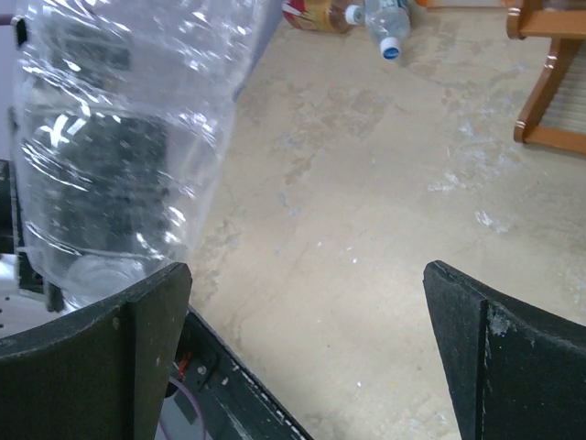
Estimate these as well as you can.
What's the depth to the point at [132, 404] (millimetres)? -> 102
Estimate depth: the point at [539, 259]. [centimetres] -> 41.9
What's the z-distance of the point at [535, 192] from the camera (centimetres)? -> 44.4
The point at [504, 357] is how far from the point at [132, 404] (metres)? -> 0.092
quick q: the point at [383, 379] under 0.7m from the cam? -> Yes.
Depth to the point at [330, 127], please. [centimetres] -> 68.2
